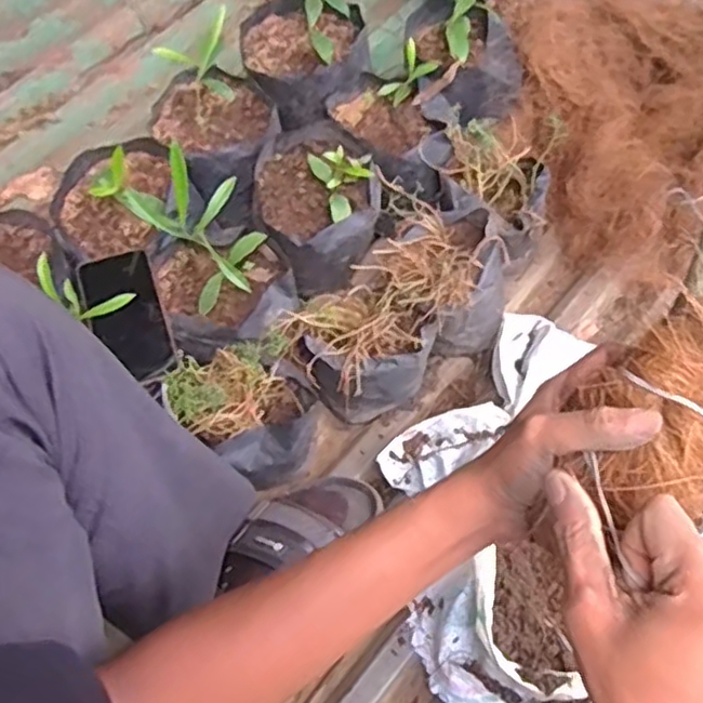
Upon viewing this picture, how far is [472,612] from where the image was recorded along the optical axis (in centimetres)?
69.7

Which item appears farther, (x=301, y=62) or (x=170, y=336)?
(x=301, y=62)

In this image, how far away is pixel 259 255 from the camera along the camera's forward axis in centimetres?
82.3

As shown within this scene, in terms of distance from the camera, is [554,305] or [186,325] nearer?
[186,325]

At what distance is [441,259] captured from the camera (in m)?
0.82

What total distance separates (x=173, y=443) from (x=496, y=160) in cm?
53.8

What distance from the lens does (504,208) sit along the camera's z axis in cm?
86.4

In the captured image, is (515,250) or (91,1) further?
(91,1)

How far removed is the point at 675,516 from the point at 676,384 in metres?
0.09

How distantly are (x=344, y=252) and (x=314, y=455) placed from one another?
235 mm

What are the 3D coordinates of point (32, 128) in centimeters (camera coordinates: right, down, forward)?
(-43.6, -30.5, 106.0)

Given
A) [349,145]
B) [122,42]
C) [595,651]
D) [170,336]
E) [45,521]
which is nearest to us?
[595,651]

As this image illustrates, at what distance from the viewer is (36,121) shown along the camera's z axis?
1.06 meters

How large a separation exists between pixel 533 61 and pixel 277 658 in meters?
0.78

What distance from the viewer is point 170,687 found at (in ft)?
1.32

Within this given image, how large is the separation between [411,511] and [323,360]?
376mm

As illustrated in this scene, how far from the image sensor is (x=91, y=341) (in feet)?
1.48

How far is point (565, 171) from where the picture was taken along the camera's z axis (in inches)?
36.44

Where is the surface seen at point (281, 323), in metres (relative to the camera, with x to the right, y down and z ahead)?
(-0.071, -0.027, 0.762)

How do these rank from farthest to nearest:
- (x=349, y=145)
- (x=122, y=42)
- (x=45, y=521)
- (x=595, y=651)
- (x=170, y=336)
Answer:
(x=122, y=42) → (x=349, y=145) → (x=170, y=336) → (x=45, y=521) → (x=595, y=651)

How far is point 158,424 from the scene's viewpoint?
0.51 metres

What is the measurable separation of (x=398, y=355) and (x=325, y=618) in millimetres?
386

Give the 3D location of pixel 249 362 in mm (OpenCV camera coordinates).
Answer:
(-103, 12, 749)
